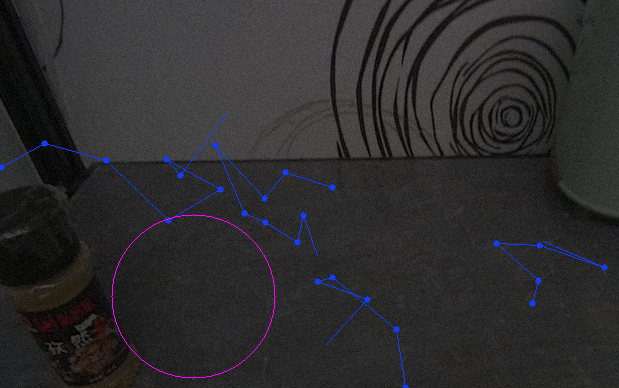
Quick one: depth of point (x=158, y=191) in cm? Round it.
Approx. 43 cm
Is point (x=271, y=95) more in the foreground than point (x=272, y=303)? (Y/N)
N
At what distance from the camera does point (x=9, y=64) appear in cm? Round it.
Approx. 46 cm
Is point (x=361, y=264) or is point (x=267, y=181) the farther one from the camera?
Point (x=267, y=181)
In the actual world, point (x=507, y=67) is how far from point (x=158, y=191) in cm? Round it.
Approx. 32 cm
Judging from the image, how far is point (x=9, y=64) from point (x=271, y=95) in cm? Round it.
Approx. 22 cm
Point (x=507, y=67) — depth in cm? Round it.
Approx. 43 cm
